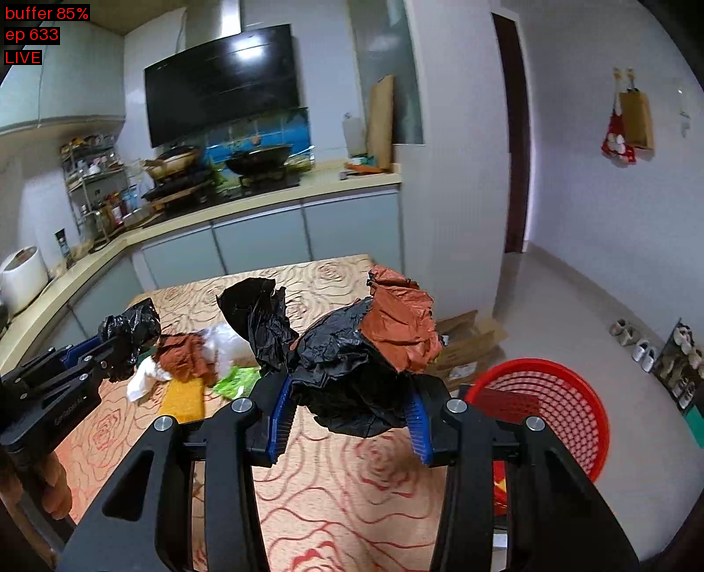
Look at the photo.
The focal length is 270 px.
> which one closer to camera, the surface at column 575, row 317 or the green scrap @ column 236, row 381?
The green scrap @ column 236, row 381
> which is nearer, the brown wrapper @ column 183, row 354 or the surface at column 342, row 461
The surface at column 342, row 461
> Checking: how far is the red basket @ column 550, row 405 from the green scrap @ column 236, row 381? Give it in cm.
43.5 cm
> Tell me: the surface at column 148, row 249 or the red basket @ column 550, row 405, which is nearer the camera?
The red basket @ column 550, row 405
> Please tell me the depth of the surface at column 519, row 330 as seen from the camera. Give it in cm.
123.6 cm
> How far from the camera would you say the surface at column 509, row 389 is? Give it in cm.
31.1 cm
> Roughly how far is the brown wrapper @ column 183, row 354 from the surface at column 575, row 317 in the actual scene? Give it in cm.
183.2 cm
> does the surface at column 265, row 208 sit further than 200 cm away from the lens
No
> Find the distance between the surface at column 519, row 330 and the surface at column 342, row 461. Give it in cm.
136.5 cm
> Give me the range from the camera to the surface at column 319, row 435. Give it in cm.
25.3 cm
